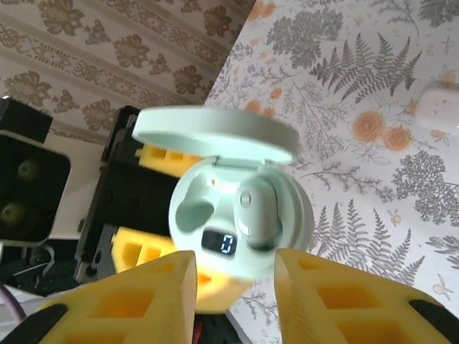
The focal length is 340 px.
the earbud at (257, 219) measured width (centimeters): 1.4
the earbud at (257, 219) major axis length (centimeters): 2.2
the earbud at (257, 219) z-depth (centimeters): 10.8
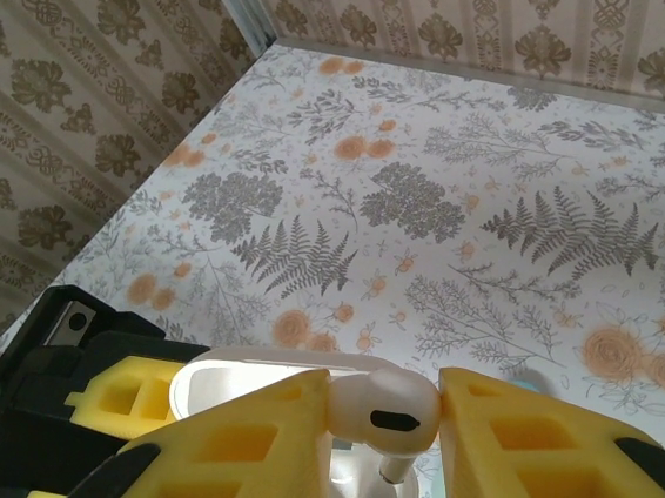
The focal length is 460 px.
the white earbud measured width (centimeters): 2.0
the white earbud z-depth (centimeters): 8.2
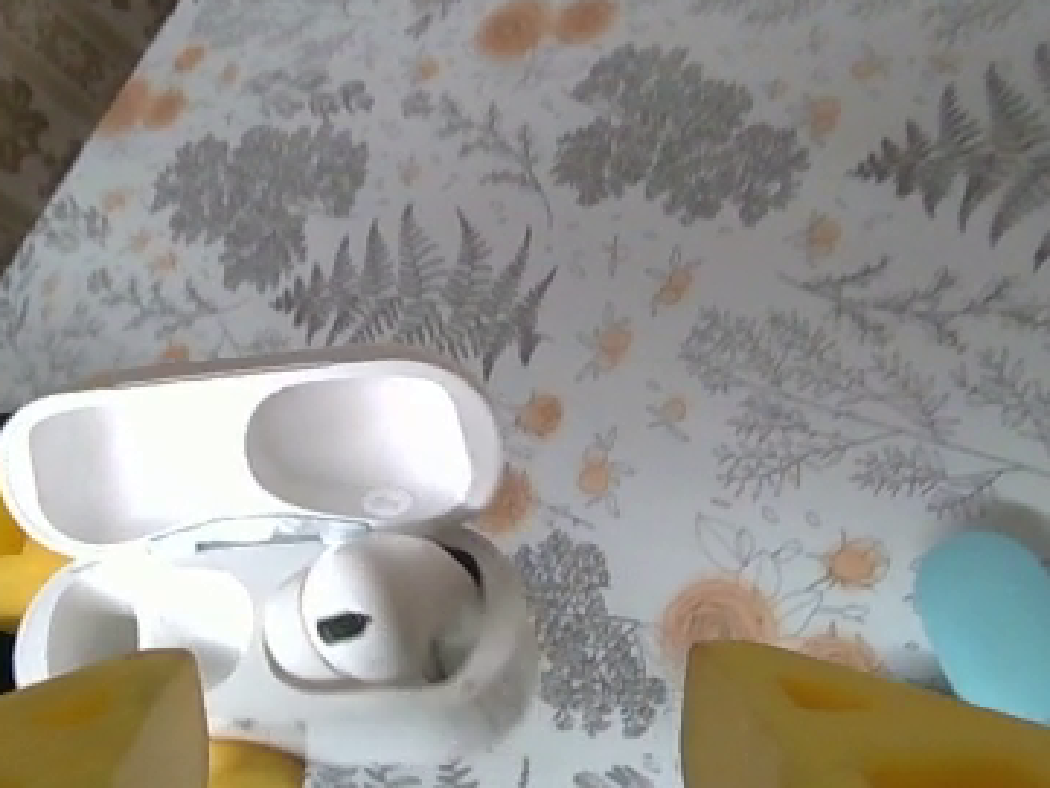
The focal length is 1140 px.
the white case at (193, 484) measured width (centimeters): 5.5
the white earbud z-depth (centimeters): 11.9
